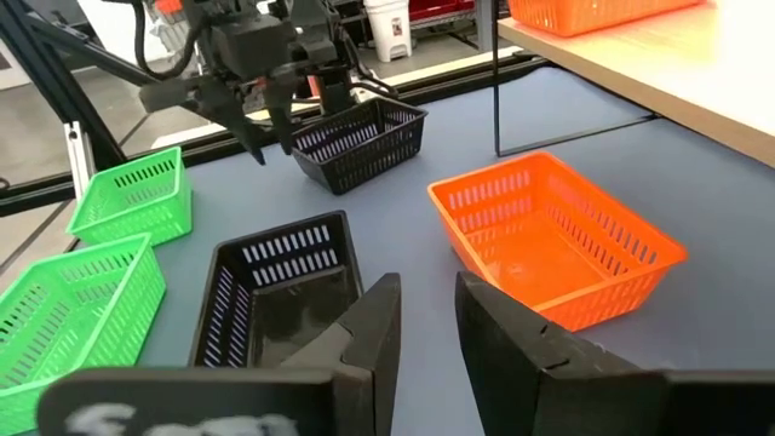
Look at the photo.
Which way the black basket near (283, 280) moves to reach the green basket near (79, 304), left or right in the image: left.
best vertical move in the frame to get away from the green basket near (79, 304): up
